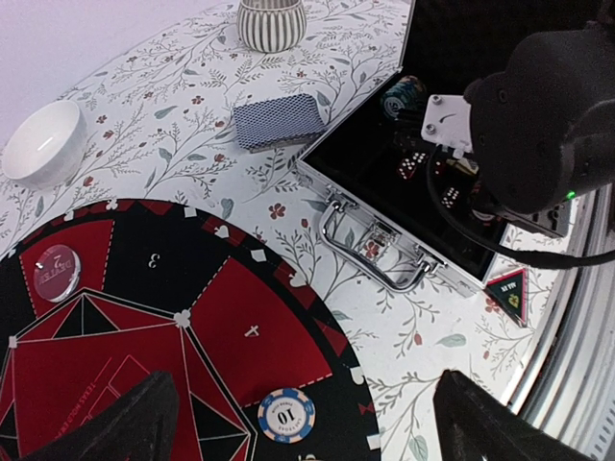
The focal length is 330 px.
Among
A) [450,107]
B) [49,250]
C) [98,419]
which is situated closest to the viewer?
[98,419]

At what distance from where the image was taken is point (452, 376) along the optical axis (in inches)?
3.31

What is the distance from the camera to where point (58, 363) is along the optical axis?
0.752ft

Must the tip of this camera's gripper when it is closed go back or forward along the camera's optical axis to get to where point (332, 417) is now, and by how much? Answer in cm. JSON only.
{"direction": "forward", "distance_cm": 13.1}

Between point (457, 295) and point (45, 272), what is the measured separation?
1.339 feet

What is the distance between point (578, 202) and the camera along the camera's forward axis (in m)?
0.330

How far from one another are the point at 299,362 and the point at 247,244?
0.114 meters

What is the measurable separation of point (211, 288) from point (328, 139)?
0.178 meters

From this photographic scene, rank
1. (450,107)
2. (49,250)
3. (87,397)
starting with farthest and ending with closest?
1. (49,250)
2. (87,397)
3. (450,107)

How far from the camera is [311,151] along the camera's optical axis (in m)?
0.301

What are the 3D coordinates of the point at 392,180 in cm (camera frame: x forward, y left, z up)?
(32.0, -8.8, 4.7)

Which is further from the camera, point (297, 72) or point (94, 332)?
point (297, 72)

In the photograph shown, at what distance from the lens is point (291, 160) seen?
0.340 m

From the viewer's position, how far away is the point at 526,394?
22.9cm

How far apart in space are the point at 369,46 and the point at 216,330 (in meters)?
0.453

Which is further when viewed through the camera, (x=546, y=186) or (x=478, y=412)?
(x=546, y=186)

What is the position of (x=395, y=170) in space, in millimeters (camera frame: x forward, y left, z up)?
(324, -93, 58)

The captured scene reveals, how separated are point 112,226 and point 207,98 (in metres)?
0.201

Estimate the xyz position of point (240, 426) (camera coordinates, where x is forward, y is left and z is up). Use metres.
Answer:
(0.219, 0.050, -0.156)

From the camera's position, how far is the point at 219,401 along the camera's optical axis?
228mm

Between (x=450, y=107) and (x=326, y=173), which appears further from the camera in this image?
(x=326, y=173)

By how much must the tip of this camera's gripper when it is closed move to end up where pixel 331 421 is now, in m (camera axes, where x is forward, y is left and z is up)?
(0.130, -0.020, -0.099)

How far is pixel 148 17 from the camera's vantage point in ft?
1.450

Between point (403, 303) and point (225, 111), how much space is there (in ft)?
0.964

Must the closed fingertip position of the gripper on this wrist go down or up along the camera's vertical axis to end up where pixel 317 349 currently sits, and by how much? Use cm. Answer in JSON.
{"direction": "down", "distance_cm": 4.6}

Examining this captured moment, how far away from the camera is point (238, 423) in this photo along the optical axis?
22.1 cm

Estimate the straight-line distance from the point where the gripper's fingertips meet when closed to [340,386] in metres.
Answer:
0.163
